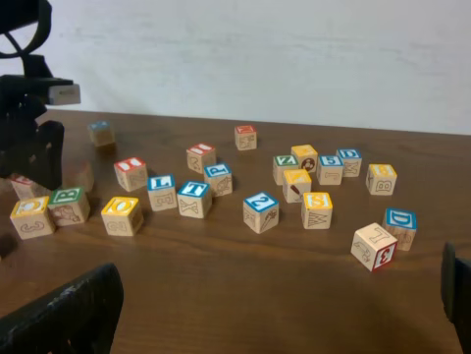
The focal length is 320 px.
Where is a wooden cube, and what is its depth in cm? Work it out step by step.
Pixel: (373, 250)
Edge pixels: (355, 232), (390, 260)
Apparent size = √((390 - 355)² + (260 - 232)²) = 45 px
Physical size ≈ 4.6 cm
Depth = focal length × physical size / apparent size = 320 × 4.6 / 45 = 32.7 cm
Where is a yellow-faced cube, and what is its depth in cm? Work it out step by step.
Pixel: (382, 176)
Edge pixels: (381, 164), (381, 195)
Apparent size = 195 - 164 = 31 px
Physical size ≈ 4.0 cm
Depth = focal length × physical size / apparent size = 320 × 4.0 / 31 = 41.3 cm
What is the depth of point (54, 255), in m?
0.316
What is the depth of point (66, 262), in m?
0.310
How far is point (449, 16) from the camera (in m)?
0.504
